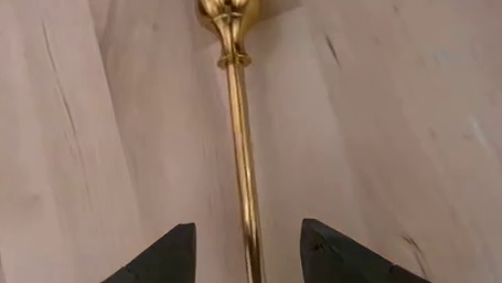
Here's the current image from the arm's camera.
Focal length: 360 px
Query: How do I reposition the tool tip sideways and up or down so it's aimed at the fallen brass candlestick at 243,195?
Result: Left 0.1cm, then up 0.3cm
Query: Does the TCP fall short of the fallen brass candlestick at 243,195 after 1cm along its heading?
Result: Yes
